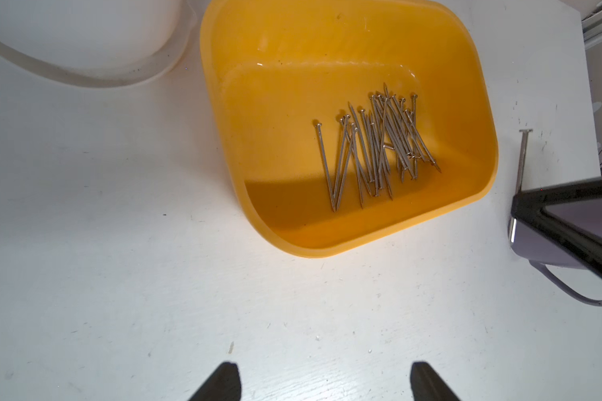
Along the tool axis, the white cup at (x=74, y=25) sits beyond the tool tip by 76 mm.
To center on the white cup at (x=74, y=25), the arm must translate left.
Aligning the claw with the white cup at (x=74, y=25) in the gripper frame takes 110 mm to the left and 107 mm up.
